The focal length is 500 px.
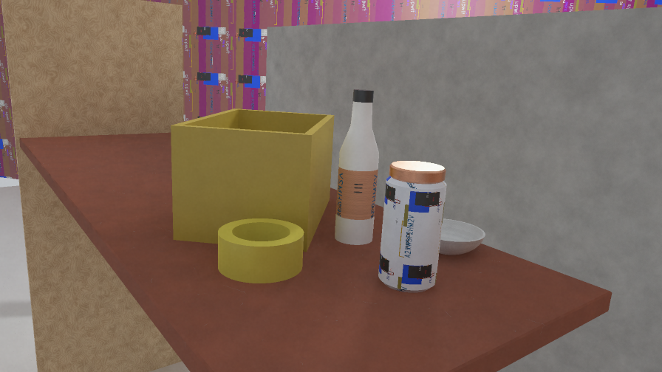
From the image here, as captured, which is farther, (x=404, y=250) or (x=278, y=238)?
(x=278, y=238)

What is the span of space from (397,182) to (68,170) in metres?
0.863

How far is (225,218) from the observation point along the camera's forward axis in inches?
28.24

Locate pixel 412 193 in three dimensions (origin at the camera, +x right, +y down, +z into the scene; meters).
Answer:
(0.094, 0.008, 0.569)

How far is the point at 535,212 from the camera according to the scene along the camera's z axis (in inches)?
43.44

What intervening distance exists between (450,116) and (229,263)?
828 millimetres

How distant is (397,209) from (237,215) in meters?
0.251

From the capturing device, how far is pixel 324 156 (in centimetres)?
85.4

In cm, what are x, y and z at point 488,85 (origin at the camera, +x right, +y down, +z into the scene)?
(37.1, -23.6, 116.5)

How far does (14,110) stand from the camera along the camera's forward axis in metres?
1.470

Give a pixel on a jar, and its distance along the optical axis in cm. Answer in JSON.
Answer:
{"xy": [412, 225], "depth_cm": 57.8}

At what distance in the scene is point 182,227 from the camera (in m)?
0.728

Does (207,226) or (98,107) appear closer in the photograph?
(207,226)

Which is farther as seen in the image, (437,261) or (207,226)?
(207,226)

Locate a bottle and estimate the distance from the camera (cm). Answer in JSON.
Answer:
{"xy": [357, 175], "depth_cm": 72.9}

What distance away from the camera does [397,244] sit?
59.0 cm

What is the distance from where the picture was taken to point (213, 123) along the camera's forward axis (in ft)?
2.741

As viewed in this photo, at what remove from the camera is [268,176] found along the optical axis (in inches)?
27.39

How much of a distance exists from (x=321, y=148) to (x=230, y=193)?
0.571 feet
